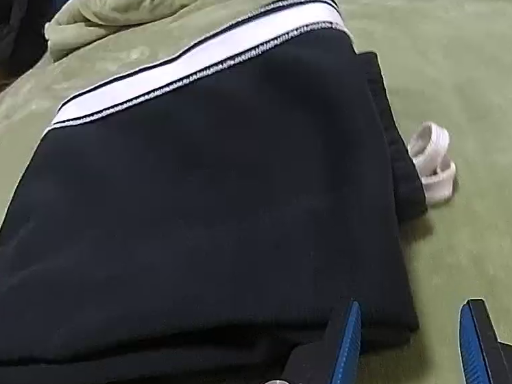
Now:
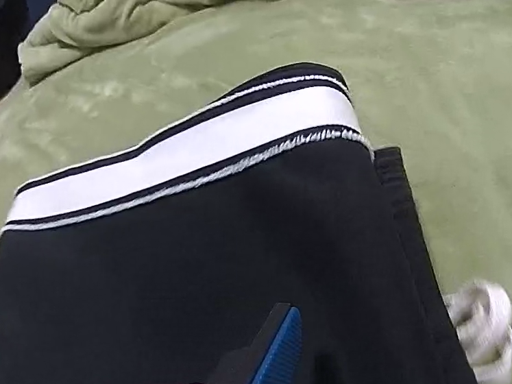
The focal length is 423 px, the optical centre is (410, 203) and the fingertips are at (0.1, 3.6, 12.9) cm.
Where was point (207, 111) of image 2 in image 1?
[234, 23]
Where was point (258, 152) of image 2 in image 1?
[273, 40]
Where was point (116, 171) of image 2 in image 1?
[155, 73]
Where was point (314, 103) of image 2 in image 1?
[315, 11]
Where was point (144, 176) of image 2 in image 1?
[180, 71]
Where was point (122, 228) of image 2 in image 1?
[157, 110]
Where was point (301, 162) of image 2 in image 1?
[301, 43]
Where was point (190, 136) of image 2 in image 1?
[220, 41]
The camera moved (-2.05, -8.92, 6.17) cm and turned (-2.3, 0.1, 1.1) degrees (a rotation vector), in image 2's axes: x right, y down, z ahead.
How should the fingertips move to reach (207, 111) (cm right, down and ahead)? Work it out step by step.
Same point in image 1: (234, 23)
Lens distortion: too large to triangulate
Depth ~ 19.9 cm
Right of the camera ~ -10.6 cm
Down from the camera ~ -4.8 cm
Offset = (right, down, depth) - fingertips = (-10.6, -4.8, 19.9) - (0.1, 3.6, 12.9) = (-10.7, -8.4, 7.0) cm
Would closing now pinch that exact spot? no
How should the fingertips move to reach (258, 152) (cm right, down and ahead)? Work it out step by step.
Same point in image 1: (273, 40)
Lens distortion: too large to triangulate
Depth ~ 18.2 cm
Right of the camera ~ -6.9 cm
Down from the camera ~ -2.3 cm
Offset = (right, down, depth) - fingertips = (-6.9, -2.3, 18.2) - (0.1, 3.6, 12.9) = (-7.0, -5.9, 5.3) cm
Would closing now pinch that exact spot? no
